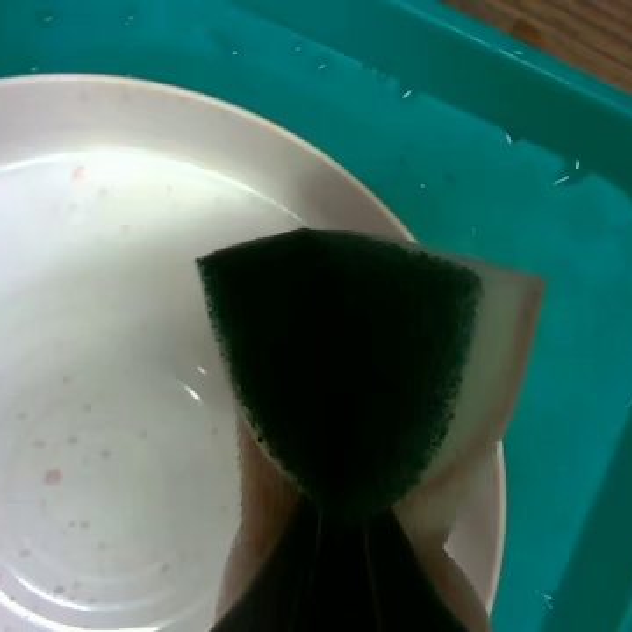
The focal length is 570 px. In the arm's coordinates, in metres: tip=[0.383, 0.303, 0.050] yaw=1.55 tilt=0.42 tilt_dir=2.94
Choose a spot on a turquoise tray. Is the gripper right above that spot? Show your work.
Turquoise tray: pixel (538, 174)
Going straight down, the gripper lands at: (323, 447)
Error right in the picture ≈ 0.057 m
Error up in the picture ≈ 0.071 m
Picture right, in the arm's axes = (cos(yaw), sin(yaw)) = (cos(1.55), sin(1.55)) = (0.021, 1.000)
Picture up, in the arm's axes = (-sin(yaw), cos(yaw)) = (-1.000, 0.021)
Move = error right * picture right + error up * picture up = 0.057 * (0.021, 1.000) + 0.071 * (-1.000, 0.021) = (-0.070, 0.058) m
New position = tip + move = (0.383, 0.303) + (-0.070, 0.058) = (0.313, 0.361) m
Distance to move = sqrt((-0.070)^2 + 0.058^2) = 0.091 m
Lined up (within 0.02 m)? 0.091 >= 0.02, so no
